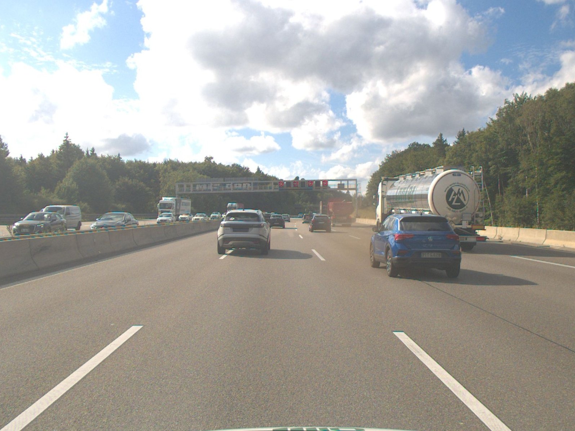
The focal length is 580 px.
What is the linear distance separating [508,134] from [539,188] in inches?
474

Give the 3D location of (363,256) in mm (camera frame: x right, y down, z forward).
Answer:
(2806, 1424, 21357)

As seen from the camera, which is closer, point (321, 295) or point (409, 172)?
point (321, 295)

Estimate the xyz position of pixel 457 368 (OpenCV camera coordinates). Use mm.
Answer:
(1675, 1439, 5735)

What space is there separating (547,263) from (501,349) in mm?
13376

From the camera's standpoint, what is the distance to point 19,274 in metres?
13.8

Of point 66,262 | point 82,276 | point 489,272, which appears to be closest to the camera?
point 82,276

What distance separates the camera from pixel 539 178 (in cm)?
7085

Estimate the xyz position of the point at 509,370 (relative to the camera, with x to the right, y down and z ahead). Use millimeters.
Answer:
(2208, 1476, 5790)

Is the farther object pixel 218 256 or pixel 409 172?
pixel 409 172

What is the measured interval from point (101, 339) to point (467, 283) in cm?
896

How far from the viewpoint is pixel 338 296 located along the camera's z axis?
35.4ft

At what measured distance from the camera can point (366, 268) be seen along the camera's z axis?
54.6ft

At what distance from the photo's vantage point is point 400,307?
965cm

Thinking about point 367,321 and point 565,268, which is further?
point 565,268

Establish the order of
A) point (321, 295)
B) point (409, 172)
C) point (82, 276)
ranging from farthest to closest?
1. point (409, 172)
2. point (82, 276)
3. point (321, 295)

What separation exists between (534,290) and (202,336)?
762cm

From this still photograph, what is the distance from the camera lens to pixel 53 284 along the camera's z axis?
39.9ft

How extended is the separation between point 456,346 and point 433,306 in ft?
9.24

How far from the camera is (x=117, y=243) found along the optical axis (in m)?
22.9

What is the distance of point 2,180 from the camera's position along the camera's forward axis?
73.9 m

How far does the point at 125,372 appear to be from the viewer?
220 inches

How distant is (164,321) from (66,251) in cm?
1040
